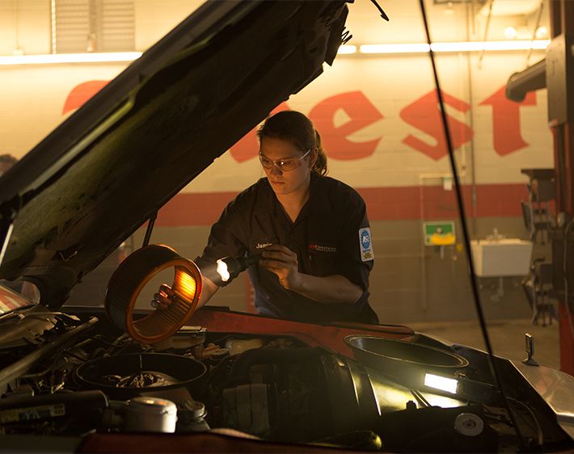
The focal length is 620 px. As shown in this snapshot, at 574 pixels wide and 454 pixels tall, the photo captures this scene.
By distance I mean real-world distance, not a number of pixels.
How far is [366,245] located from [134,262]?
1.09m

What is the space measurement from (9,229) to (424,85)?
18.7 ft

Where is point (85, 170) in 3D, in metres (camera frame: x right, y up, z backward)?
(-0.36, 0.10, -1.10)

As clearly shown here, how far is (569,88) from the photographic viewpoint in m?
3.53

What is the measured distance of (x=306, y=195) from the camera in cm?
226

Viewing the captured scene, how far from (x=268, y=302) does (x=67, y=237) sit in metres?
0.95

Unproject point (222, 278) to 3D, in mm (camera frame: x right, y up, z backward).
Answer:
(-174, -139, -1680)

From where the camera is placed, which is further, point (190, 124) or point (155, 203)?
point (155, 203)

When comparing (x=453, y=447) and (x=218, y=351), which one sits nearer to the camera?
(x=453, y=447)

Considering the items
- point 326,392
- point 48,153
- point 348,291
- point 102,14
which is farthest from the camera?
point 102,14

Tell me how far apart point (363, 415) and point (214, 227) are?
1.26 meters

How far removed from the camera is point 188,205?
5.98m

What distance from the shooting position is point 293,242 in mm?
2307

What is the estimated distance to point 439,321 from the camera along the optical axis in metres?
6.29

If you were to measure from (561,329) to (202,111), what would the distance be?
3.33m

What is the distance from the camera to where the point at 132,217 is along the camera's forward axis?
167 centimetres

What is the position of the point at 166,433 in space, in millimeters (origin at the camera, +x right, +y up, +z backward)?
(-171, -292, -875)

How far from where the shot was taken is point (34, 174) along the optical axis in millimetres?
883

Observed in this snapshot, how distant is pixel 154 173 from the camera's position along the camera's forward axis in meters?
1.50

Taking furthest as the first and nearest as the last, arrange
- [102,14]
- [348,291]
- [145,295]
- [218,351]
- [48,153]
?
[102,14] > [145,295] > [348,291] > [218,351] > [48,153]

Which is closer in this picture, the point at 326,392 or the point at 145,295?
the point at 326,392

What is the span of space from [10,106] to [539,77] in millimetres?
4645

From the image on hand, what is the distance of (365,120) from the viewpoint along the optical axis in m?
6.08
